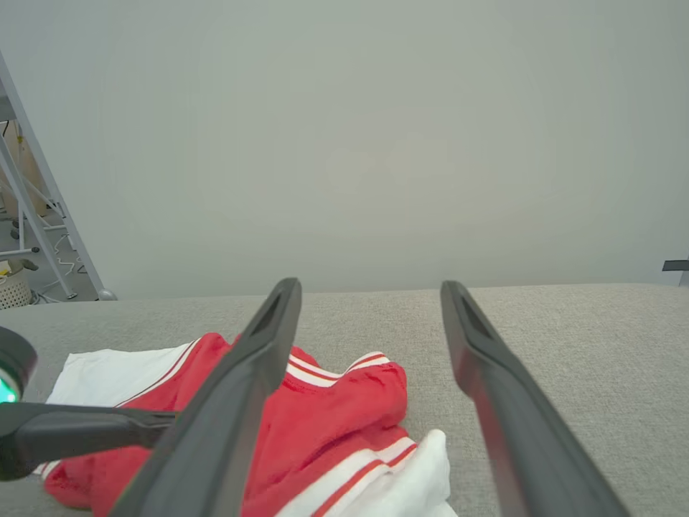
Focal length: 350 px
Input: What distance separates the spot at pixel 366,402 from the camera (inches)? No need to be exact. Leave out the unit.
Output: 9
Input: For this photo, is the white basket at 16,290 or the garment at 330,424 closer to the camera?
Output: garment
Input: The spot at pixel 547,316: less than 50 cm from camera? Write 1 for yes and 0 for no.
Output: 1
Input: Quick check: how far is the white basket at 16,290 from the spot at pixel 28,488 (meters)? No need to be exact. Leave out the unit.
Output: 1.45
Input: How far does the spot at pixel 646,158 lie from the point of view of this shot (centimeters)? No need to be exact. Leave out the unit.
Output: 50
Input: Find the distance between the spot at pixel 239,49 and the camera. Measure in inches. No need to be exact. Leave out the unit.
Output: 21
